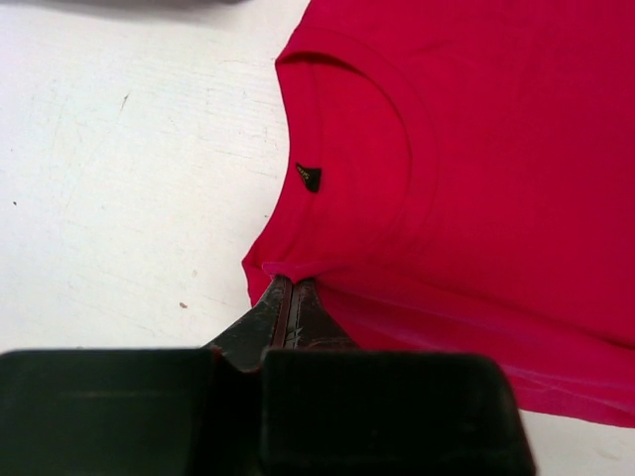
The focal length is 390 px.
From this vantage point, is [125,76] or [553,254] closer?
[553,254]

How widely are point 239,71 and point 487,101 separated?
0.167 meters

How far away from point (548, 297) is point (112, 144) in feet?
1.093

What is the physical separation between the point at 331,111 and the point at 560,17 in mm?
138

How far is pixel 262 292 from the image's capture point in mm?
283

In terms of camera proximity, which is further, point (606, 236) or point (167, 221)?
point (167, 221)

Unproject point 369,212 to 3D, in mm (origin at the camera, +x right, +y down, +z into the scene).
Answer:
(39, -19, 257)

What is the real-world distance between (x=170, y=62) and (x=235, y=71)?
0.056 meters

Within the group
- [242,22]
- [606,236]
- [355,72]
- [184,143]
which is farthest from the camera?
[184,143]

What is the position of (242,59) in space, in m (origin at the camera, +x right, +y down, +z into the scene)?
(-0.048, -0.130, 0.275)

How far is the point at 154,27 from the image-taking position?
0.292 meters

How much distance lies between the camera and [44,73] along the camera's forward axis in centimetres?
32.7

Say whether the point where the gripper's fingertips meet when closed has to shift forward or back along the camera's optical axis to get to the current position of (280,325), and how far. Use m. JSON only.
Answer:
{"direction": "back", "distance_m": 0.055}

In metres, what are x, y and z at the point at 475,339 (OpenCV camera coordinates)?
(0.098, 0.058, 0.230)

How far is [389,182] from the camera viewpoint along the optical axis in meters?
0.252

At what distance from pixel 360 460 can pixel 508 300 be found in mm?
240

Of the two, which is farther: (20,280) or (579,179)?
(20,280)

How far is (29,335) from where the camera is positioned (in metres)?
0.363

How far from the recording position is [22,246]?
13.93 inches

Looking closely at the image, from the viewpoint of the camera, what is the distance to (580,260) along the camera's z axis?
0.731 ft

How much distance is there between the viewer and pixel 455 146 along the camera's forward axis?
238 mm

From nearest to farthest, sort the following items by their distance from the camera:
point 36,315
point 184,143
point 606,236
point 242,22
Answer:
point 606,236, point 242,22, point 184,143, point 36,315

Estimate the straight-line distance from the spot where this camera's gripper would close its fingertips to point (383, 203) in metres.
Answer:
0.124

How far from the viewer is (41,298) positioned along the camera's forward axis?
0.353 meters

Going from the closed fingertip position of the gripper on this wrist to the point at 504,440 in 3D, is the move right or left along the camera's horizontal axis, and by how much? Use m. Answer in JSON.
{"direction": "right", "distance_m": 0.020}

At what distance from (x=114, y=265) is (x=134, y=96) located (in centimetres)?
13.8

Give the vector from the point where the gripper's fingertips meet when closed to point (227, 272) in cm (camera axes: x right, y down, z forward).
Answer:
(-5.7, 0.6, 14.6)
